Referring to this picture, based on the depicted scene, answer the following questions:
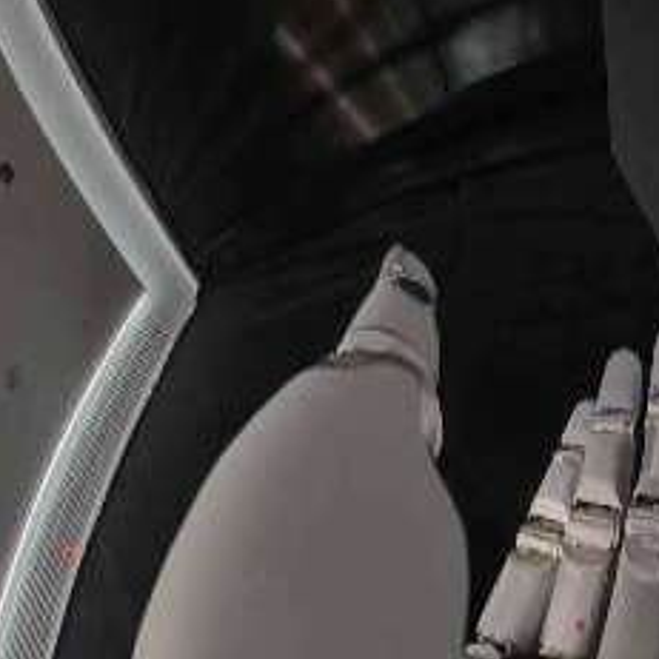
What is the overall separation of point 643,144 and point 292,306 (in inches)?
43.91

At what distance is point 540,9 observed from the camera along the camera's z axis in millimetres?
836

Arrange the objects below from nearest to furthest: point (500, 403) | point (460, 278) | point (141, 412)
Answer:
1. point (500, 403)
2. point (460, 278)
3. point (141, 412)

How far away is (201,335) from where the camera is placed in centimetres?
164.9

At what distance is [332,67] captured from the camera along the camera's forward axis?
116.9 cm

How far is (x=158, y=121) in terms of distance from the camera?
147.9 cm

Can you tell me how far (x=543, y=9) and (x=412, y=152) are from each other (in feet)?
1.801

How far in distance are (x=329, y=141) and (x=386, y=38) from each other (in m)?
0.351

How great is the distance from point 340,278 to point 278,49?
638 mm

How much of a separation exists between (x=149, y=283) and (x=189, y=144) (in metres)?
0.504

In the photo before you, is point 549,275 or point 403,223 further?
point 403,223

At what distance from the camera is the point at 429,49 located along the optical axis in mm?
1036

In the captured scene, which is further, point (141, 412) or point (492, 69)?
point (141, 412)

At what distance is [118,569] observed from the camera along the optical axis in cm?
112.7

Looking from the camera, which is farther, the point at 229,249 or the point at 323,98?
the point at 229,249

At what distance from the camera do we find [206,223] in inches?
67.94

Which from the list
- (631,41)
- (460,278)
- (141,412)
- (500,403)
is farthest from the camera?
(141,412)

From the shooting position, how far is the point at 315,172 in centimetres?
141.8

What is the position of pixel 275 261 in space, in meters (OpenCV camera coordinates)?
(-0.228, -0.229, 1.644)

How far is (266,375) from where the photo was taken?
120.8cm

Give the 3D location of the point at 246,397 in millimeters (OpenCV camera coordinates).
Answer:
(-259, 160, 1200)

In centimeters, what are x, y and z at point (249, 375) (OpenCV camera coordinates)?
(-26.1, 11.1, 126.5)

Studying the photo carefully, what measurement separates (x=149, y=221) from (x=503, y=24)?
1.501 metres
